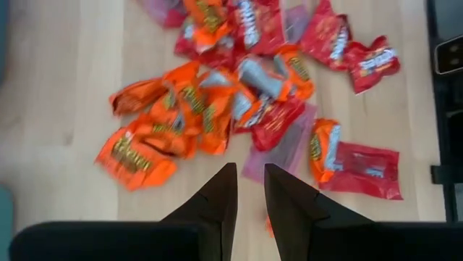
(1) If a pan meant to centre the orange packet at pixel <325, 138> went the right way but far too far, which edge of the view would the orange packet at pixel <325, 138> drift toward, right or left?
Options: left | right
Solution: left
(2) Sweeping a ruler's edge top-to-bottom across the picture, which object does it meet first, the orange packet at pixel <325, 138> or the candy at pixel <373, 60>?
Options: the candy | the orange packet
Solution: the candy
